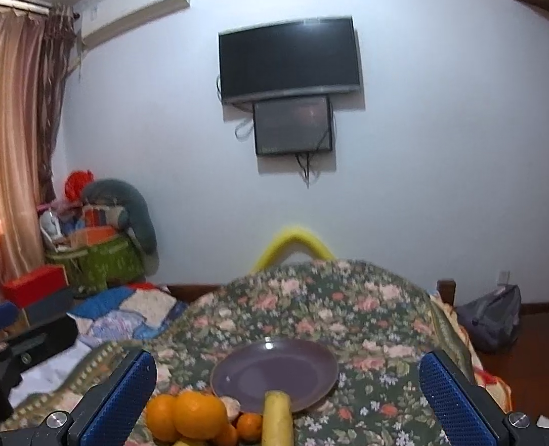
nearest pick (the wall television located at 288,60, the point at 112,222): the wall television located at 288,60
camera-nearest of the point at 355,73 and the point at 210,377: the point at 210,377
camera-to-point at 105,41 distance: 1.75 metres
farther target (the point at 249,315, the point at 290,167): the point at 290,167
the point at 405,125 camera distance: 1.47 metres
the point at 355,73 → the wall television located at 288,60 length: 0.35 metres
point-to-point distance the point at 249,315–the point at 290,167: 1.06 metres
